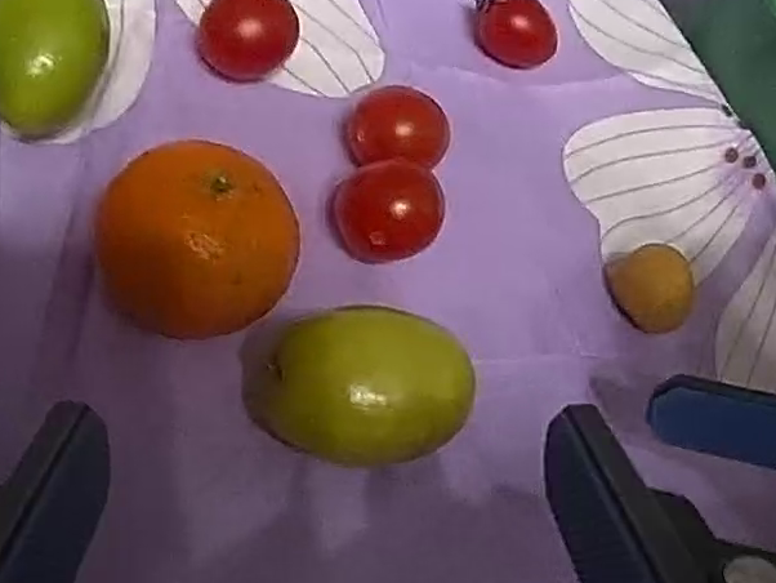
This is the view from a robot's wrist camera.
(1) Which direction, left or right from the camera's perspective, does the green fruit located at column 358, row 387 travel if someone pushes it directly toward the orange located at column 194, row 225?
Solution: left
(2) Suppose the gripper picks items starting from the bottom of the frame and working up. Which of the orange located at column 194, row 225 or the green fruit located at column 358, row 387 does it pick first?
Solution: the green fruit
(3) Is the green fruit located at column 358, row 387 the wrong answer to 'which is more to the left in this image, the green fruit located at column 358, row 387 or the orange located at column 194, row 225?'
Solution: yes
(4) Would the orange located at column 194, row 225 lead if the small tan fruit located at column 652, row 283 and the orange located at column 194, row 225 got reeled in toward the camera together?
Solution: yes
